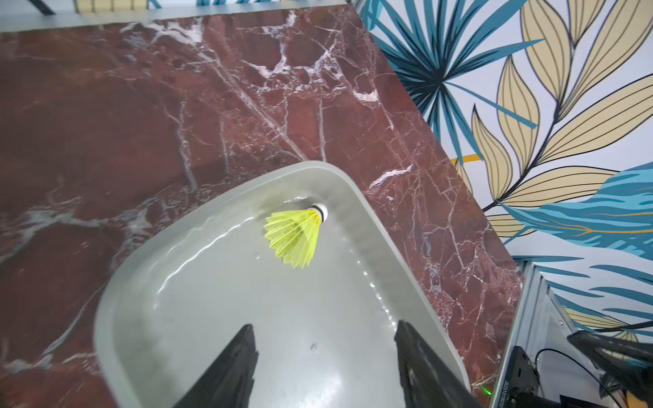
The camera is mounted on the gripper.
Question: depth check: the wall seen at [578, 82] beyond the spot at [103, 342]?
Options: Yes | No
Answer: Yes

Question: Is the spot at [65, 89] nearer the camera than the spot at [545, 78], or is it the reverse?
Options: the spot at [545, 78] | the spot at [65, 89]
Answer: the spot at [65, 89]

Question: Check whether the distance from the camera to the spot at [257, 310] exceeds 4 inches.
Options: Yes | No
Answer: Yes

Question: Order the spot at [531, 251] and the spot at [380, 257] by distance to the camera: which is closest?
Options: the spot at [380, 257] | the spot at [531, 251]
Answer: the spot at [380, 257]

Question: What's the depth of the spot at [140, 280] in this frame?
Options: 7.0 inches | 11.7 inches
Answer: 7.0 inches

